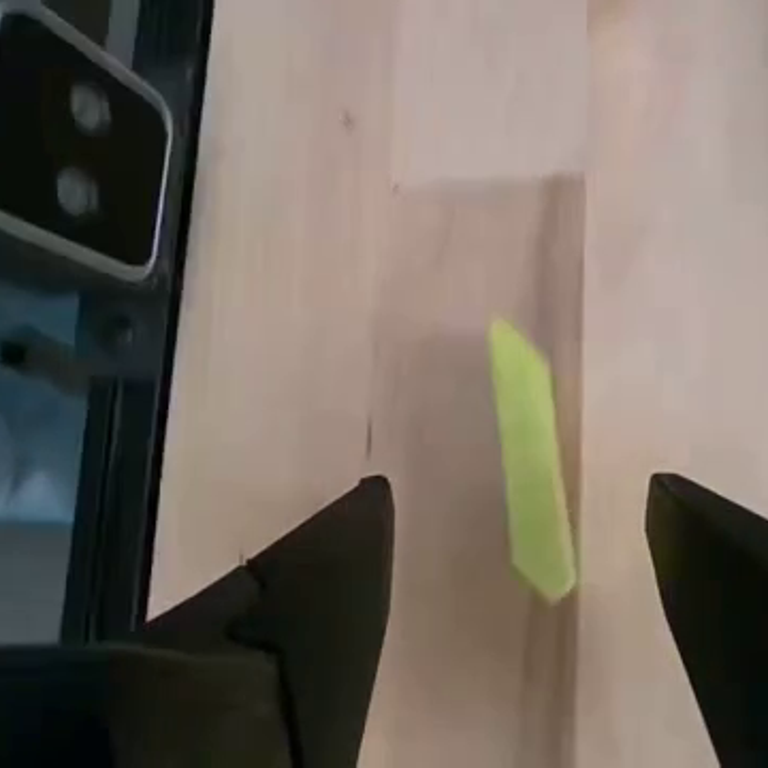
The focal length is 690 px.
Moving forward 50mm along where it's aimed, does the hand stay short of the neon yellow-green eraser at column 530, row 461?
A: Yes
B: No
B

